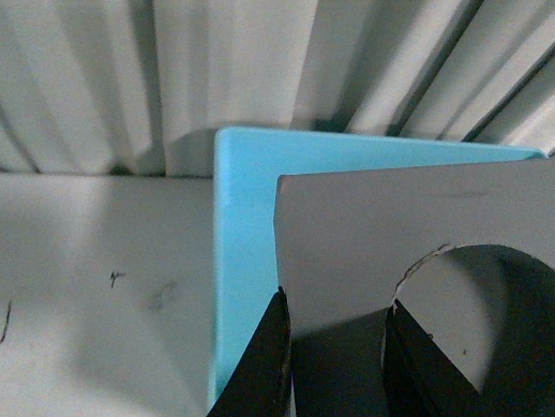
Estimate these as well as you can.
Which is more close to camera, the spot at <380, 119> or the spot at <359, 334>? spot at <359, 334>
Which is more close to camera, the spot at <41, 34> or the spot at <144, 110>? spot at <41, 34>
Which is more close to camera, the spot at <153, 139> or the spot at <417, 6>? spot at <417, 6>
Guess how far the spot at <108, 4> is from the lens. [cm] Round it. 27
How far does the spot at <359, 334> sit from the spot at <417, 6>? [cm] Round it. 27
